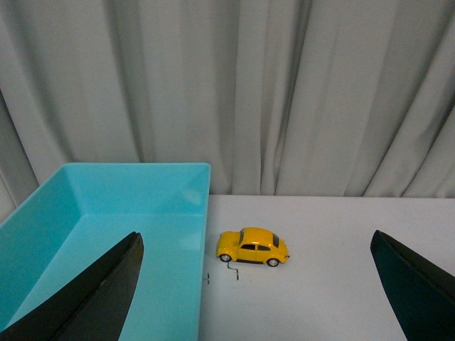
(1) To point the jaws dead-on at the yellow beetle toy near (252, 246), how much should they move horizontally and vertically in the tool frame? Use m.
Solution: Right: 0.026 metres / down: 0.214 metres.
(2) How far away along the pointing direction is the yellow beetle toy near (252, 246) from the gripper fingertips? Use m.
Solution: Around 0.214 metres.
